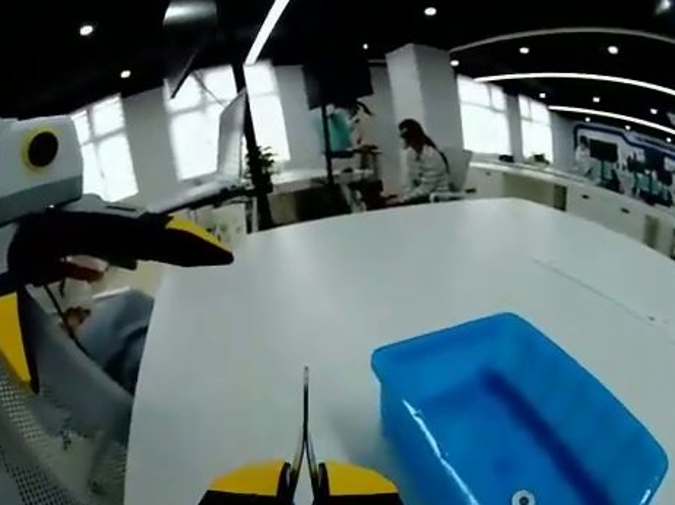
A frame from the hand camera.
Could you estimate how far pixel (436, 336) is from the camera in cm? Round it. Pixel (436, 336) lies at roughly 19 centimetres from the camera.
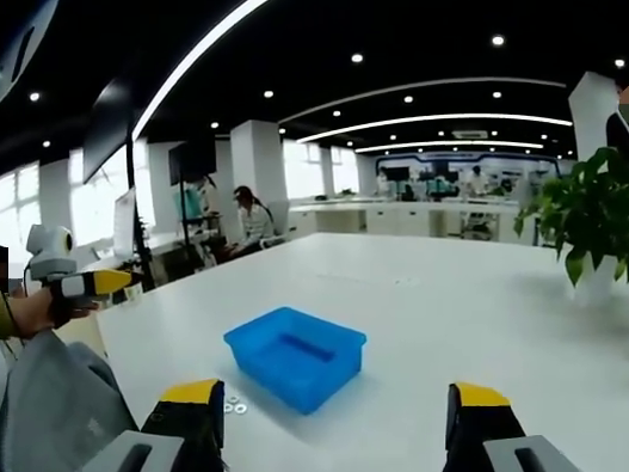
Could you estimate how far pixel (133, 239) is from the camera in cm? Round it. Pixel (133, 239) lies at roughly 72 centimetres from the camera.
